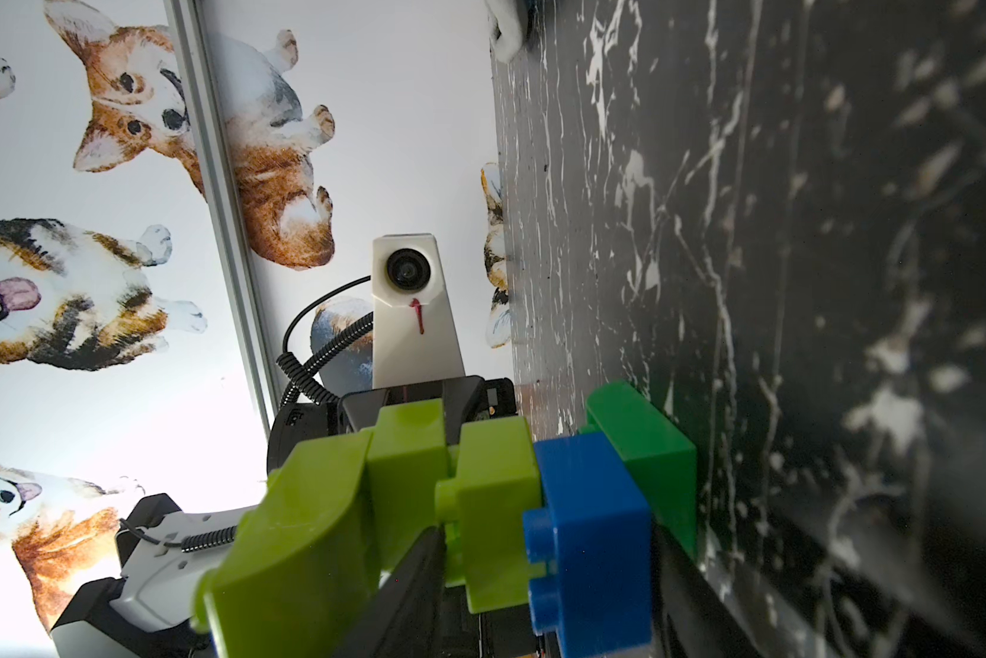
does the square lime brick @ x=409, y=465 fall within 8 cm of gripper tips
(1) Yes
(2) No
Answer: 1
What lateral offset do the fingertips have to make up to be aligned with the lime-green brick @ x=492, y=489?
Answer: 0.5 in left.
